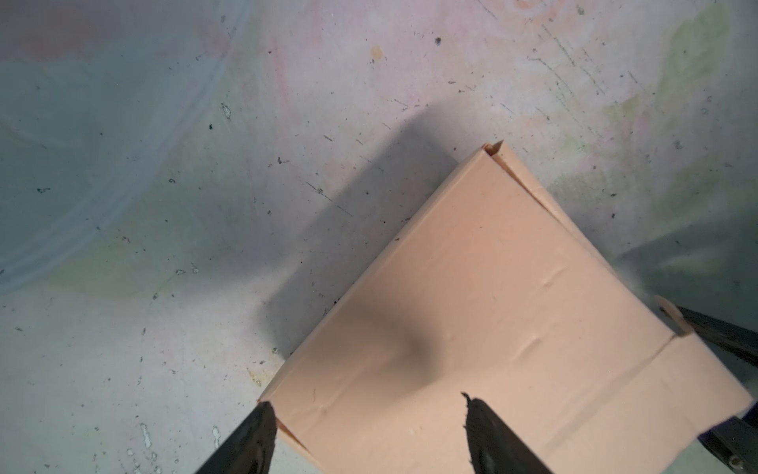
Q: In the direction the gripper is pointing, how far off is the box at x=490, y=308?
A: Around 2 cm forward.
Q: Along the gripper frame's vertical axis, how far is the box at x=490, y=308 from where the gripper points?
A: Shift 2 cm up.
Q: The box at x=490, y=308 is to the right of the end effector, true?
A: yes
